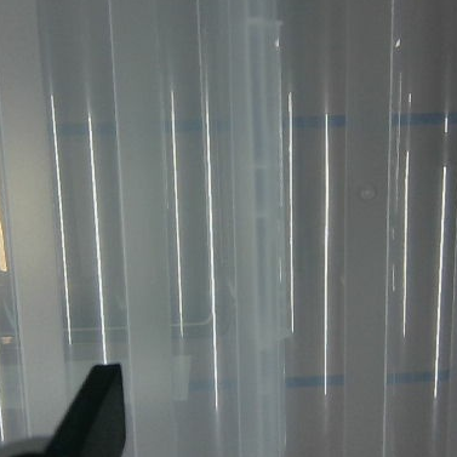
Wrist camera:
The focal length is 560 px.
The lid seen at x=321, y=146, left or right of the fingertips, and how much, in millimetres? 49 mm to the right.
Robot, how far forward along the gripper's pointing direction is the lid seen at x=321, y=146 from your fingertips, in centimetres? 33.5 cm more.
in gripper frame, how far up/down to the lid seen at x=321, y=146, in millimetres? Move 42 mm up.
